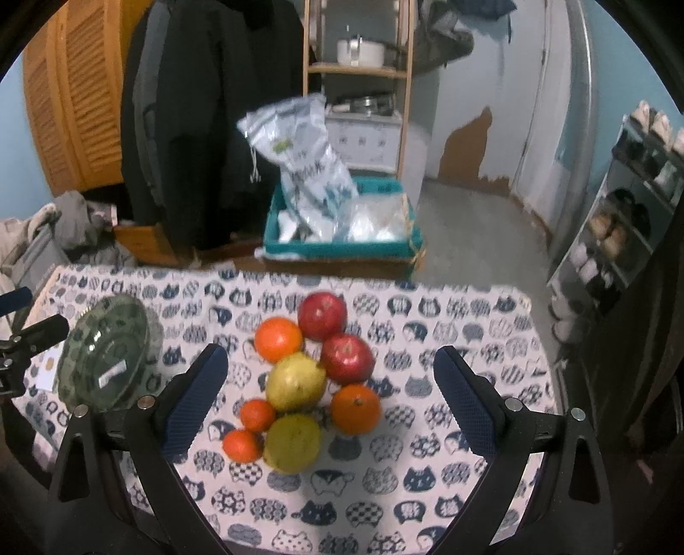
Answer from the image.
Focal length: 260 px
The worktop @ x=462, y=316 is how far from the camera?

~39.3 cm

